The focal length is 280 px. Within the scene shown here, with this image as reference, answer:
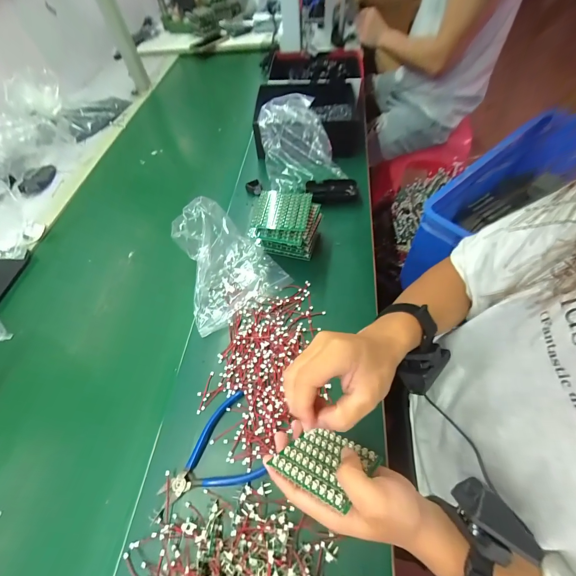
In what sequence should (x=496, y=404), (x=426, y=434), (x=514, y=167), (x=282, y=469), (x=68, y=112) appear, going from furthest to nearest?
1. (x=514, y=167)
2. (x=68, y=112)
3. (x=426, y=434)
4. (x=496, y=404)
5. (x=282, y=469)

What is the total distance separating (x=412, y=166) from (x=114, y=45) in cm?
130.3

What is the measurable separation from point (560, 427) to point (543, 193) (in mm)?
1011

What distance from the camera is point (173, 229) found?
482 mm

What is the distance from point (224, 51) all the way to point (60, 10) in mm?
547

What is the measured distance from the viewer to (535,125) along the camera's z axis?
819 mm

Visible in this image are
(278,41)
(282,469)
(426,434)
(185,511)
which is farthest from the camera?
(278,41)

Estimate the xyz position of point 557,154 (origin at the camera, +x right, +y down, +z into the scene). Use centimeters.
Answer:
(85.0, -42.2, 87.2)

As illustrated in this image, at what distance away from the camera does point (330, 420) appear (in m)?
0.23

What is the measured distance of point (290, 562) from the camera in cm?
29.2

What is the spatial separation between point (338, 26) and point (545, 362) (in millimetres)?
1482

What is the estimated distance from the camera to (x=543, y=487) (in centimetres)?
23.2

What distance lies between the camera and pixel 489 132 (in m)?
1.29

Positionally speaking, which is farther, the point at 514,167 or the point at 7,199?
the point at 514,167

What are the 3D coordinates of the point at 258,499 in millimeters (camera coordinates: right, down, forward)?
(-35, 248, 324)

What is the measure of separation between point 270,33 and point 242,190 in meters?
0.80

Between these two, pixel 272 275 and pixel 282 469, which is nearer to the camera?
pixel 282 469

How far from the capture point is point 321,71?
2.475 ft

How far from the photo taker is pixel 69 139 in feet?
2.40

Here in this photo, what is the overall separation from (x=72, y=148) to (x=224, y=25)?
765mm

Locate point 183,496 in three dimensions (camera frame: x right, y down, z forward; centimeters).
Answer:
(-12.5, 25.0, 33.2)

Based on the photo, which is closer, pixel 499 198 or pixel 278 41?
pixel 499 198

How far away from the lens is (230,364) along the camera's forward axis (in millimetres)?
409
